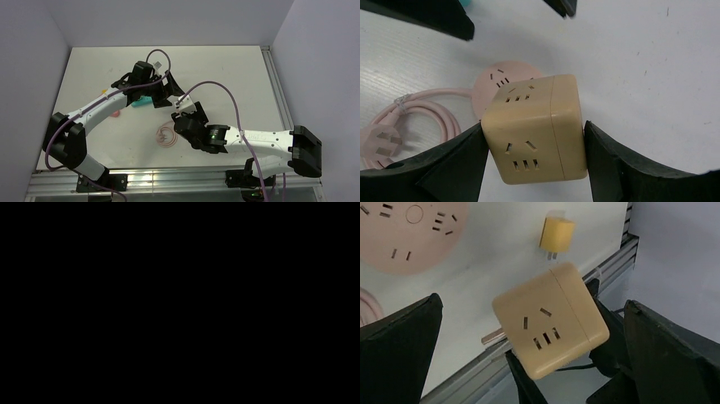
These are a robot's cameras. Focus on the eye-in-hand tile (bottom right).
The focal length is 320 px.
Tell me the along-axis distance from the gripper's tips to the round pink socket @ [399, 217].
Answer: Still 3.7 in.
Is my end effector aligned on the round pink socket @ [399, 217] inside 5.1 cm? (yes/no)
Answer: no
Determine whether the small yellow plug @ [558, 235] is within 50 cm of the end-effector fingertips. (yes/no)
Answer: yes
